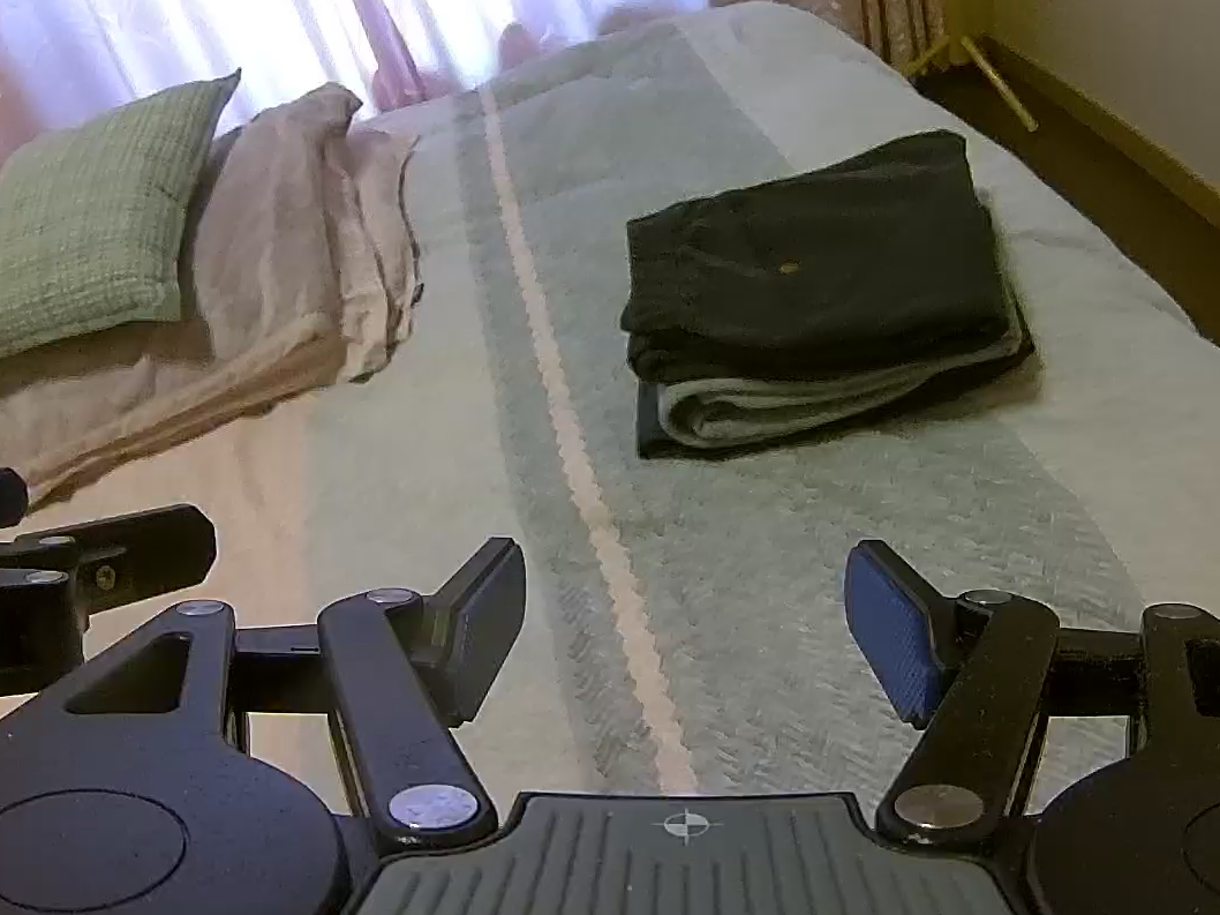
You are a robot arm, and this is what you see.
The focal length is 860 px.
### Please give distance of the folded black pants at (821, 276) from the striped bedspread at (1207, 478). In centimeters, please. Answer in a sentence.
That's roughly 35.2 centimeters.

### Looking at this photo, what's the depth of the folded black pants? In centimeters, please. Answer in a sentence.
I'd say 69.6 centimeters.

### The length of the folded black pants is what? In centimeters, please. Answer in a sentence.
It measures roughly 31.1 centimeters.

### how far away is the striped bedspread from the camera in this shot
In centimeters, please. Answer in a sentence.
Its depth is about 56.8 centimeters.

